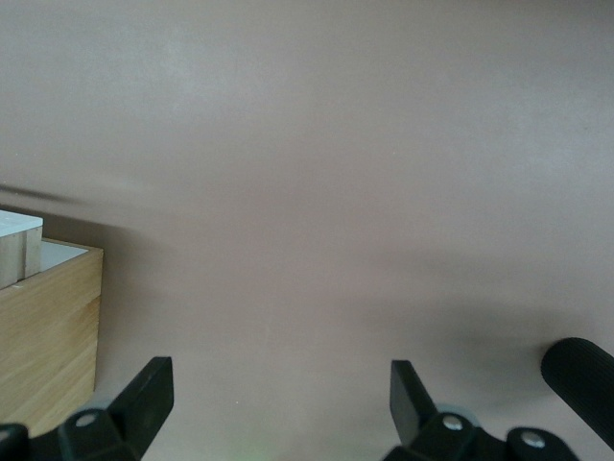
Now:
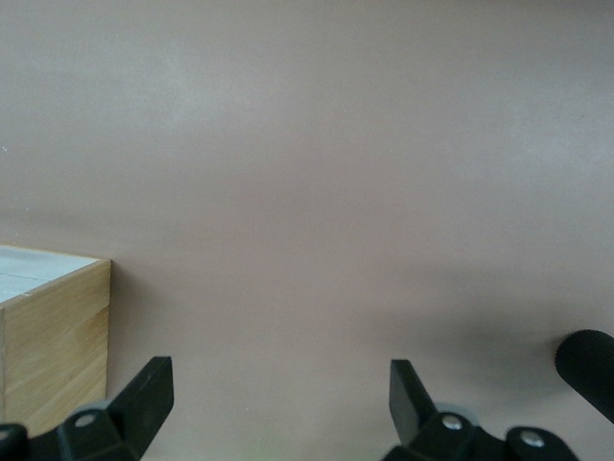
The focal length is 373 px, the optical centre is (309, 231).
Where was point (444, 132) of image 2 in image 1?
[448, 136]
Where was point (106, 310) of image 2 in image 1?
[96, 300]
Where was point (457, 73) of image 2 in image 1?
[465, 77]
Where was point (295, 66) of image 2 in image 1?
[302, 61]
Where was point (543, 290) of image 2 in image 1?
[535, 297]
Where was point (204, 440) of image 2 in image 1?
[193, 431]
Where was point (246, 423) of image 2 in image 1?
[235, 415]
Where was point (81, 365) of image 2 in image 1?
[70, 355]
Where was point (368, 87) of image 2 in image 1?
[375, 87]
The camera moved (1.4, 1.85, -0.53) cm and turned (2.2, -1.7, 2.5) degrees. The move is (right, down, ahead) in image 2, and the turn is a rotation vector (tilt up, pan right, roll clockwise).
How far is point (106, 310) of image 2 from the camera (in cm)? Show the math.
Match in image 1: (96, 300)
Lens distortion: small
Without the rotation = (96, 300) rotated by (-2.2, 1.7, -2.5) degrees = (112, 323)
Shift in y = 323 - 310 = 13 px
Pixels from centre = 323 - 231 = 92 px
Depth = (focal length * move down - pixels from centre * move ahead) / shift = (373 * 1.85 - 92 * (-0.53)) / 13 = (690.05 - (-48.76)) / 13 = 738.81 / 13 = 56.8 cm
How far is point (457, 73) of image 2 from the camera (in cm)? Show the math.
Match in image 1: (465, 77)
Lens distortion: small
Without the rotation = (465, 77) rotated by (-2.2, 1.7, -2.5) degrees = (469, 85)
Shift in x = 469 - 457 = 12 px
Pixels from centre = 469 - 309 = 160 px
Depth = (focal length * move right - pixels from centre * move ahead) / shift = (373 * 1.4 - 160 * (-0.53)) / 12 = (522.2 - (-84.8)) / 12 = 607 / 12 = 50.6 cm
